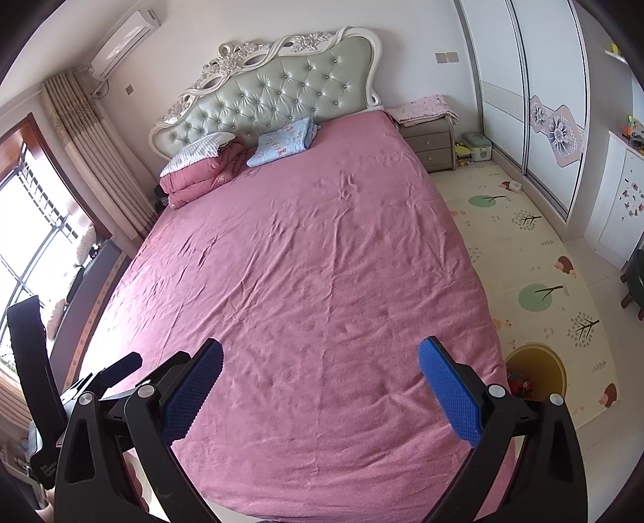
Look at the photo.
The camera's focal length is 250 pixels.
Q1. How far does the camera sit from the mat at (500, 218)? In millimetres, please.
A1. Somewhere near 1188 millimetres.

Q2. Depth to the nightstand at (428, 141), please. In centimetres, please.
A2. Its depth is about 147 centimetres.

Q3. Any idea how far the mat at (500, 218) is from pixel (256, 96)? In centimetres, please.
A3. Around 190 centimetres.

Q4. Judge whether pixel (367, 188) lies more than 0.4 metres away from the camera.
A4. Yes

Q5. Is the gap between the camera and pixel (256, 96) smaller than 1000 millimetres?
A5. No

